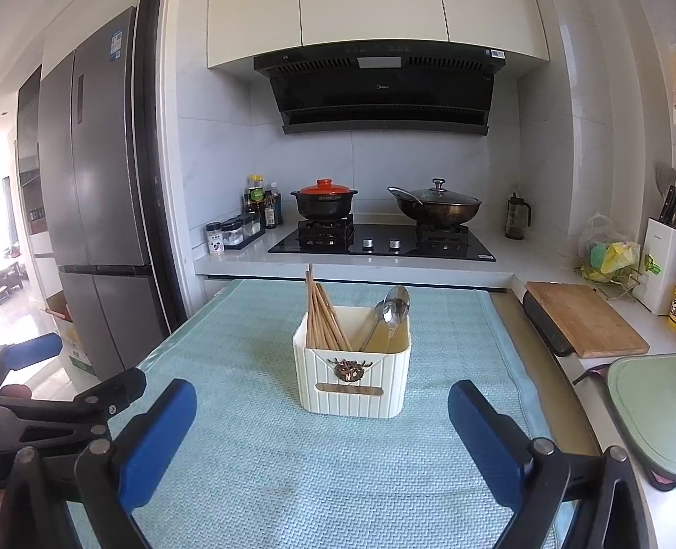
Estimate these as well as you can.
The point at (332, 492) — depth?
A. 1008 millimeters B. 554 millimeters C. 167 millimeters D. 304 millimeters
D
Is the point at (173, 188) less than 1800 millimeters out from the lens?
A. No B. Yes
B
How far off is the point at (401, 270) from whoever took this picture?
A. 243 millimeters B. 845 millimeters C. 558 millimeters D. 368 millimeters
B
how much further is the point at (242, 213) than the point at (445, 276) from the cam
A. 183 millimeters B. 753 millimeters C. 294 millimeters D. 470 millimeters
D
What is the distance between the camera and the point at (521, 99)?
A. 643 millimeters B. 1003 millimeters
B
Could you estimate how far the point at (336, 421) is from the camera?
A. 420 millimeters B. 258 millimeters
A
What distance is there between the point at (332, 492) and the point at (521, 99)?
A. 780 millimeters B. 2834 millimeters C. 5400 millimeters D. 1487 millimeters
D
